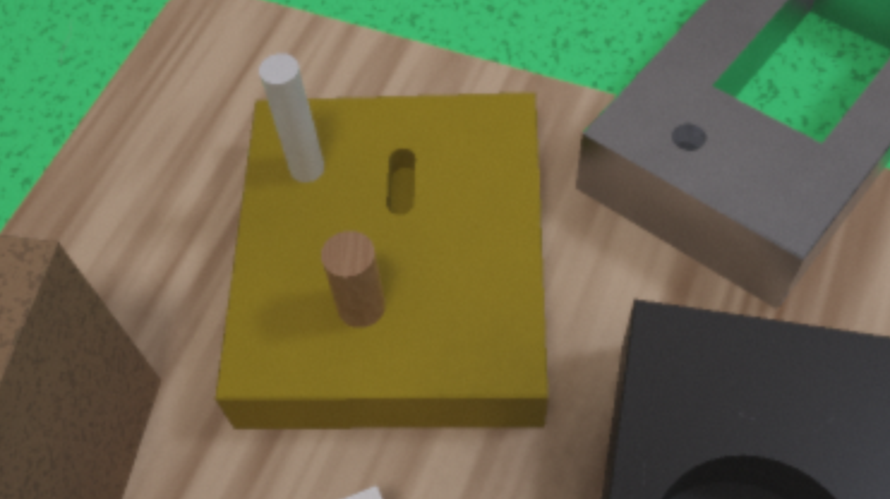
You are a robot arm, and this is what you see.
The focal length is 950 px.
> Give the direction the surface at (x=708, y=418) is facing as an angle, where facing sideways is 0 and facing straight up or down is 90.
~90 deg
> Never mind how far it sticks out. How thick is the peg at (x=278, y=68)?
~0.008 m
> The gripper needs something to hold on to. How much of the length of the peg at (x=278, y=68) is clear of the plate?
~0.034 m
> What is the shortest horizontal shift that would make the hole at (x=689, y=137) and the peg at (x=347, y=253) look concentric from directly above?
~0.085 m
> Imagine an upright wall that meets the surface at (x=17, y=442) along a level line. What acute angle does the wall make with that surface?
~0 deg
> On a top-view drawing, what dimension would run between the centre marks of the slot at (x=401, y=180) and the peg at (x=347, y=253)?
~0.035 m
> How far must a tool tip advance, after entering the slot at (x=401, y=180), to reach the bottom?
~0.008 m
